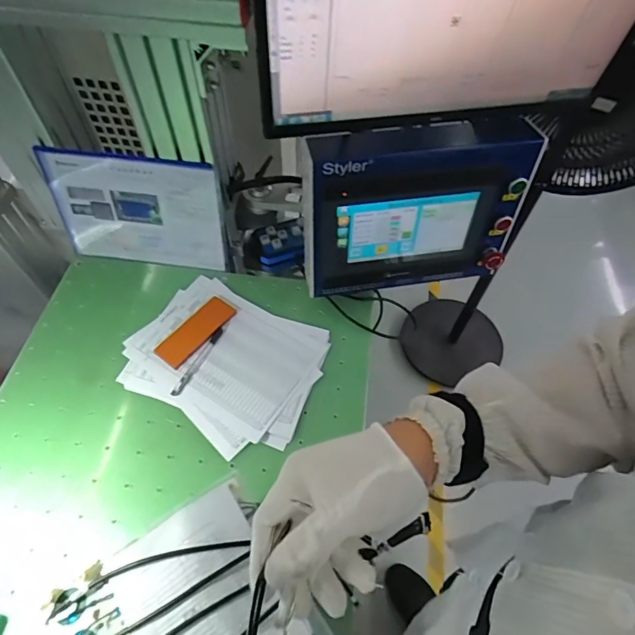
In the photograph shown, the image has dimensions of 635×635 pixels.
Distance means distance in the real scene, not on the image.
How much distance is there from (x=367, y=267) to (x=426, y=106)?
10.59 inches

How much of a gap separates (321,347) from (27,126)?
595mm

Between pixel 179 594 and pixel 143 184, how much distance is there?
61.8 cm

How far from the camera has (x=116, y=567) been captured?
46.7 cm

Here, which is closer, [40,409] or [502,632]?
[502,632]

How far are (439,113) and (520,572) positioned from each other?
51.1 centimetres

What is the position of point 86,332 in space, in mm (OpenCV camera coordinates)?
(-417, 27, 794)

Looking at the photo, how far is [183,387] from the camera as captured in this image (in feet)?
2.392

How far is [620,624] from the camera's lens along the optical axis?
249 mm

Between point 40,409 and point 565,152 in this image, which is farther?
point 565,152

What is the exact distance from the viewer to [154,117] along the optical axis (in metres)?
0.672

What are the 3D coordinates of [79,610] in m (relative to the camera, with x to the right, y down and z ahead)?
(-0.244, 0.300, 0.450)

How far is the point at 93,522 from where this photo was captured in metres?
0.628

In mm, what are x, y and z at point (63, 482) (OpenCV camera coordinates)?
(-378, 245, 654)

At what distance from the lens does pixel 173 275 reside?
85.0 centimetres

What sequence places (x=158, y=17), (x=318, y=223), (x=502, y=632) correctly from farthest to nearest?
(x=318, y=223), (x=158, y=17), (x=502, y=632)

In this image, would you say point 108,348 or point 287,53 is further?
point 108,348

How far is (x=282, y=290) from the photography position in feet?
2.809

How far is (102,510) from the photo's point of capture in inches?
25.08

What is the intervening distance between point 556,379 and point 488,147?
39.6 centimetres

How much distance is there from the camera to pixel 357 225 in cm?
67.0

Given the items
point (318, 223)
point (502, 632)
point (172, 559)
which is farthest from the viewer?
point (318, 223)

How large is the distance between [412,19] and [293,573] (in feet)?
2.638
